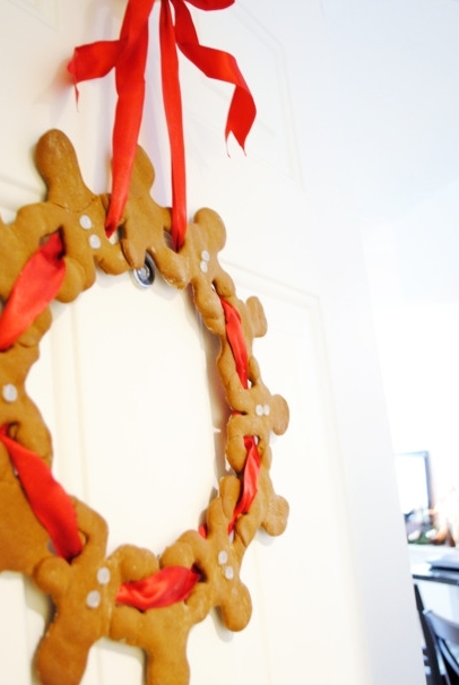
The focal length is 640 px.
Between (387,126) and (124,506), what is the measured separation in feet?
7.37

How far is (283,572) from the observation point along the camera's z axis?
24.8 inches

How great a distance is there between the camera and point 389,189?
2.99m

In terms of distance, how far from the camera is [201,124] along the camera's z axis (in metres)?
0.68

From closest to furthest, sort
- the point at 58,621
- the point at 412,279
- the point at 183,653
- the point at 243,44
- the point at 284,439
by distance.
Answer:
the point at 58,621
the point at 183,653
the point at 284,439
the point at 243,44
the point at 412,279

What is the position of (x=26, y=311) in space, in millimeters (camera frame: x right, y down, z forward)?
(-128, -20, 402)

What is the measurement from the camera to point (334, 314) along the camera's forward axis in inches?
33.6

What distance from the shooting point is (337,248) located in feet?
3.01

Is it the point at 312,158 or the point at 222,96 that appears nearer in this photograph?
the point at 222,96

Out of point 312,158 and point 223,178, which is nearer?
point 223,178

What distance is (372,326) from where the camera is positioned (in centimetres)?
93

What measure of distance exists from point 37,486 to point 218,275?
0.29 metres

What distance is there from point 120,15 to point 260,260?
0.28 metres

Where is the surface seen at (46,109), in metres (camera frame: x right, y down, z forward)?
(-0.14, -0.18, 0.49)

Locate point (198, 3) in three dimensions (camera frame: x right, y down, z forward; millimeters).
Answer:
(-29, -318, 597)

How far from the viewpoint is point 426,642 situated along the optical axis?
7.79ft

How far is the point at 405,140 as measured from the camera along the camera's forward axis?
2529mm

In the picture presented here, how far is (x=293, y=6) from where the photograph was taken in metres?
0.95

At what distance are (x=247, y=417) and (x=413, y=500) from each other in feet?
12.6

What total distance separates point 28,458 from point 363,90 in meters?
2.05

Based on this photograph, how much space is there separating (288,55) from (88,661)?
2.68ft

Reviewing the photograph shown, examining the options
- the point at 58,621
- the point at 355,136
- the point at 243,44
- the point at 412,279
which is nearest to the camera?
the point at 58,621

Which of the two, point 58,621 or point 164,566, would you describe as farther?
point 164,566
